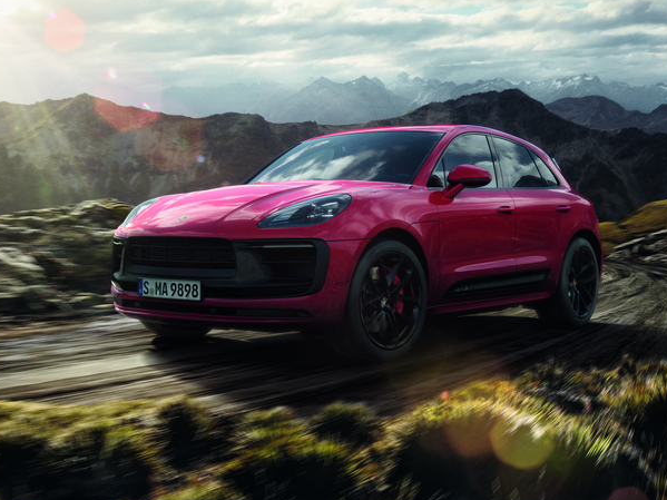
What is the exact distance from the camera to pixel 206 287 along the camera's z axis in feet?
14.0

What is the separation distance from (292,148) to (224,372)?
8.68ft

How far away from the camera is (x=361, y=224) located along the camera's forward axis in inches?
174

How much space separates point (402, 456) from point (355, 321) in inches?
71.6

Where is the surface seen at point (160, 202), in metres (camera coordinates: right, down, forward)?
(-1.20, -0.33, 5.12)

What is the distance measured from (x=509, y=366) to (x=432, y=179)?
1.36m

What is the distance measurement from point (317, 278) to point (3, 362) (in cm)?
201

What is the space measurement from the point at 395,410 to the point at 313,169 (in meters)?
2.52

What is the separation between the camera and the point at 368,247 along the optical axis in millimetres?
4491

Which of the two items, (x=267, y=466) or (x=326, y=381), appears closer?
(x=267, y=466)

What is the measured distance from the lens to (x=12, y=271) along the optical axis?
282 inches

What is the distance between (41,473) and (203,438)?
2.12 ft

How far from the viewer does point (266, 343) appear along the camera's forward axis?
17.2 feet

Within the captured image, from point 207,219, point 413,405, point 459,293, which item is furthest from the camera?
point 459,293

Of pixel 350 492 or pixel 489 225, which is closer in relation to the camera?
pixel 350 492

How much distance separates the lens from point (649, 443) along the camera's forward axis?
2910 millimetres

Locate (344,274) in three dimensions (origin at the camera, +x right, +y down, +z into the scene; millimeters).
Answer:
(56, 139, 4300)

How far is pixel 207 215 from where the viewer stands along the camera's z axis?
442cm

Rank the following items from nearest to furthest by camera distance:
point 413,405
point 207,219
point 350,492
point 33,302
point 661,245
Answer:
point 350,492 → point 413,405 → point 207,219 → point 33,302 → point 661,245

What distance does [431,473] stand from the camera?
8.22 ft

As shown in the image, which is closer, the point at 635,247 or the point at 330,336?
the point at 330,336

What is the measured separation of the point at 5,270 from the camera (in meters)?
7.12

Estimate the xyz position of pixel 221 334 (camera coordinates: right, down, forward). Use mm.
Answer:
(-858, 646, 5653)
